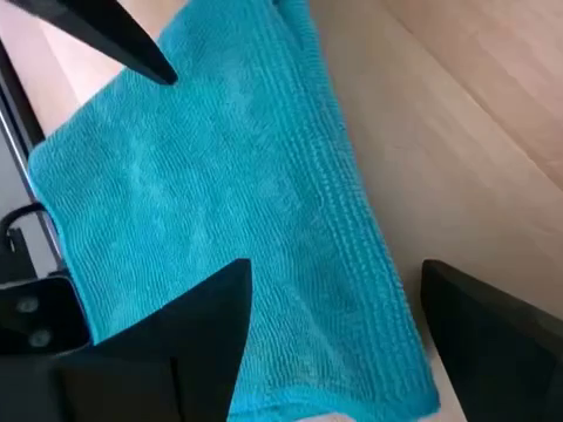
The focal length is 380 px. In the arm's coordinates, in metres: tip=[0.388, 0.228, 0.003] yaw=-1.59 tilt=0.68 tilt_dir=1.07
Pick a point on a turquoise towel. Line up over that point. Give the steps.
Turquoise towel: pixel (194, 175)
Where the gripper would land: (348, 276)
Offset right in the picture ~ -0.067 m
Offset up in the picture ~ 0.030 m
Picture right, in the arm's axes = (cos(yaw), sin(yaw)) = (cos(-1.59), sin(-1.59)) = (-0.019, -1.000)
Picture up, in the arm's axes = (-sin(yaw), cos(yaw)) = (1.000, -0.019)
Move = offset right * picture right + offset up * picture up = -0.067 * (-0.019, -1.000) + 0.030 * (1.000, -0.019) = (0.031, 0.066) m
Target = tip + move = (0.388, 0.228) + (0.031, 0.066) = (0.419, 0.294) m
Length of the move = sqrt(0.031**2 + 0.066**2) = 0.073 m
Lined up before the move (within 0.02 m)? 0.073 >= 0.02, so no
